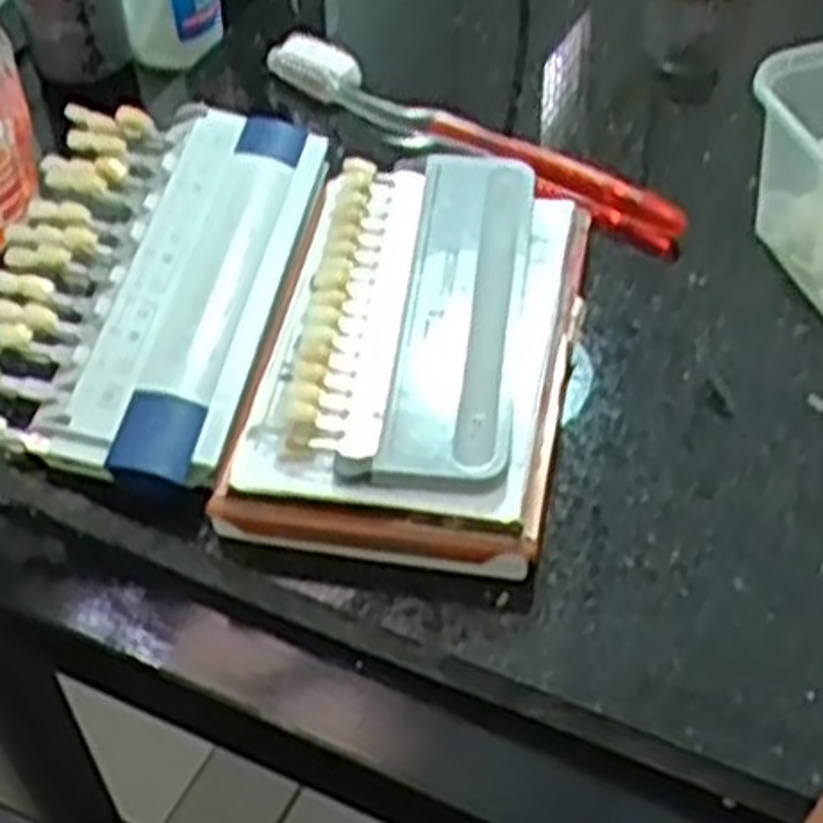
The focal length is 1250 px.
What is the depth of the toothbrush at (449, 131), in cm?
48.0
